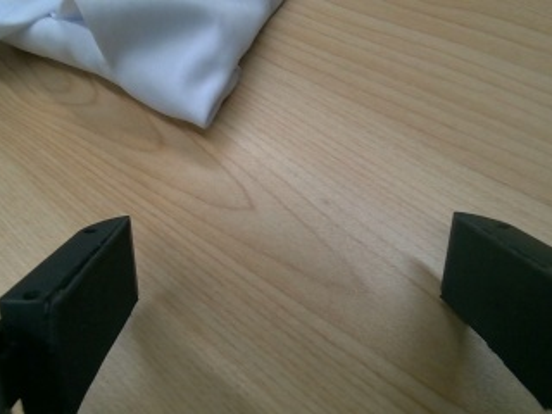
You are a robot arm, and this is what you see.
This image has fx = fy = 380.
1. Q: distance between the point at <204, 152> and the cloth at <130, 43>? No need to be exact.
4 cm.
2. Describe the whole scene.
A light brown surface with visible wood grain fills most of the view, and a folded white cloth lies at the upper left. Two black gripper fingers reach in from the lower left and lower right, with an empty stretch of the surface between them.
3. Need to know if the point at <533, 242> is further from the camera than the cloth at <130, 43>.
No.
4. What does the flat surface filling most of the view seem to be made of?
It seems to be made of wood or a wood-look laminate.
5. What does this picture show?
It shows an open black gripper above a wood-grain surface with a white piece of cloth near the top left.
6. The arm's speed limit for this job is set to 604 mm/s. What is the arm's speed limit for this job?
604 mm/s
